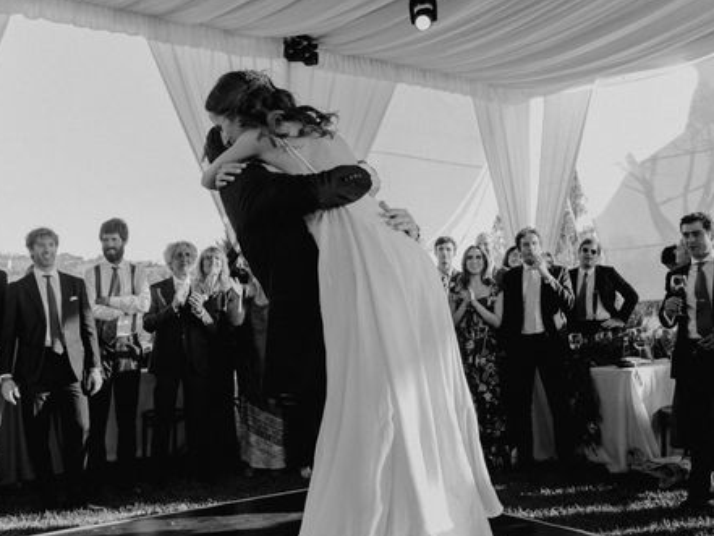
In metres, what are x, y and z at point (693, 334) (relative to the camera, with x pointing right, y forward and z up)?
(1.77, 4.21, -0.35)

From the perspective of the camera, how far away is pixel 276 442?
217 inches

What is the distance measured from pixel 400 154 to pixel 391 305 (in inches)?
263

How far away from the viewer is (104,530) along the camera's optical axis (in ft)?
11.8

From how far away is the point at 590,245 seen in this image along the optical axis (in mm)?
5586

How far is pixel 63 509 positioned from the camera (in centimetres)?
452

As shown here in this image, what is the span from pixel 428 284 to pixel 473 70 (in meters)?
6.71

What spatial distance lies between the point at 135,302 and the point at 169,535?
7.31ft

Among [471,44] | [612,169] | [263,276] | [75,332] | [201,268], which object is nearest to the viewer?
[263,276]

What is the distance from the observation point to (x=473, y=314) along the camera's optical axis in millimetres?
5702

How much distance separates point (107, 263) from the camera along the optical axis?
17.6 ft

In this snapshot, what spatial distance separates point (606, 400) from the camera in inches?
208

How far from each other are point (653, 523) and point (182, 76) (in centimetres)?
492

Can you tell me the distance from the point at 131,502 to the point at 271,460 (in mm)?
1098

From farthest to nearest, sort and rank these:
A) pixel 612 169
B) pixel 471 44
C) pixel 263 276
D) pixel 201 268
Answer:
pixel 612 169 > pixel 471 44 > pixel 201 268 > pixel 263 276

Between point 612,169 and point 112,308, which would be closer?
point 112,308

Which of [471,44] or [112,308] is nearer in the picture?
[112,308]

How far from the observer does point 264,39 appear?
7055 mm

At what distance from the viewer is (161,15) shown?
6.34 m

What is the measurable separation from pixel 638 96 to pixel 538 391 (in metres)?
4.39

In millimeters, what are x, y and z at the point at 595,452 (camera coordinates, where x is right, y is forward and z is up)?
(1575, 5298, -1222)

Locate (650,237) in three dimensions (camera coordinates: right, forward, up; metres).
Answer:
(3.18, 8.69, 0.34)

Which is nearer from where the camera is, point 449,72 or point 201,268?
point 201,268
